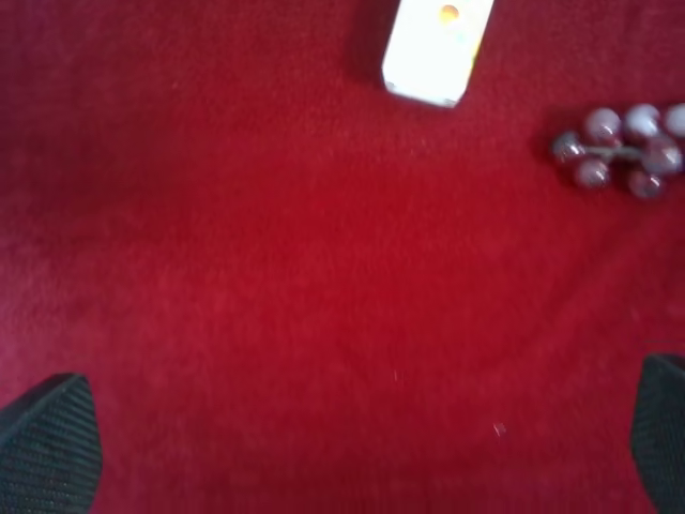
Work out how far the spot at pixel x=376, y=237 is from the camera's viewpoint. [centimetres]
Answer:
Close to 37.0 centimetres.
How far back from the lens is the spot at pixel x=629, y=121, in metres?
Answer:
About 0.325 metres.
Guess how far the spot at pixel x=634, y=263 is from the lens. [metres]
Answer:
0.356 metres, roughly.
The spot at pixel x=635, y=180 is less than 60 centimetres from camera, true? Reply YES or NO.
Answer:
YES
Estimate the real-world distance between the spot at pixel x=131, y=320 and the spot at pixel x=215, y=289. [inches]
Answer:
The distance is about 2.2 inches.
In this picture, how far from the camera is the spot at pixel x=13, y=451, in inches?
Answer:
I'd estimate 3.7 inches.
